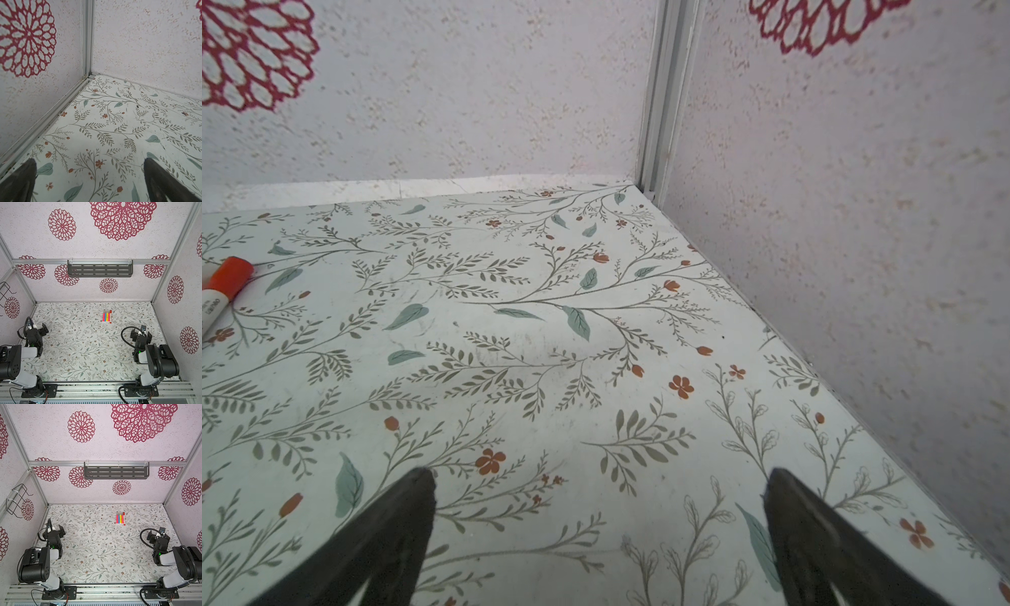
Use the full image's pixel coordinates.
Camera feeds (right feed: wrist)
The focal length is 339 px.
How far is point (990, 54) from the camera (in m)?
0.182
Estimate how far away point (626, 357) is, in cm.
24.8
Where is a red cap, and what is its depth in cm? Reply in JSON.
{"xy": [233, 271], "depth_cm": 26.0}
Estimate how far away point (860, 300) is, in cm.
27.0
